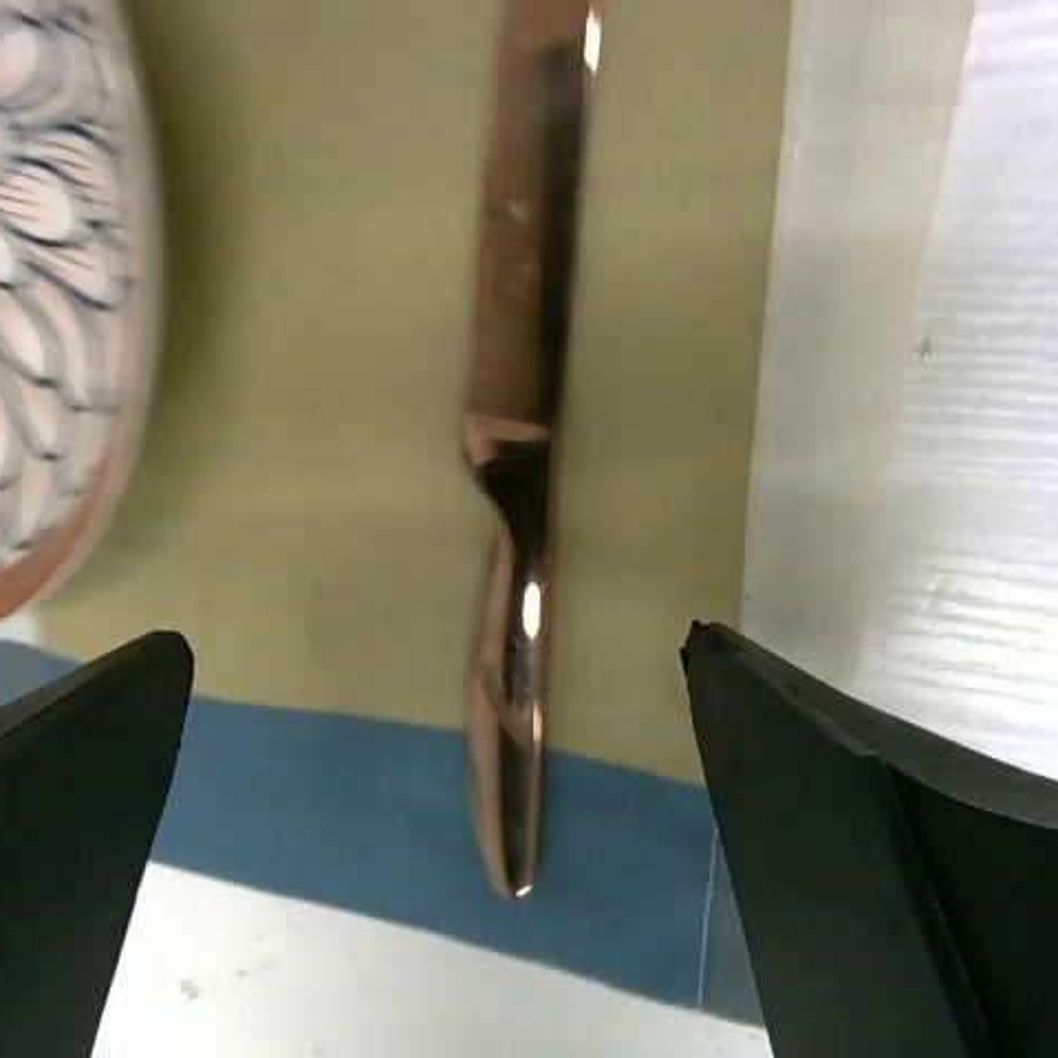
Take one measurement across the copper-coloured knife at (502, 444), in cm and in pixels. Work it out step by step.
True size ≈ 1.8 cm
Edge pixels: (464, 442), (554, 449)
Size in pixels = √((554 - 464)² + (449 - 442)²) = 90 px
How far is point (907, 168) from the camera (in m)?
0.13
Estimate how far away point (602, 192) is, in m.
0.14
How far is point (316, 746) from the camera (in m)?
0.21
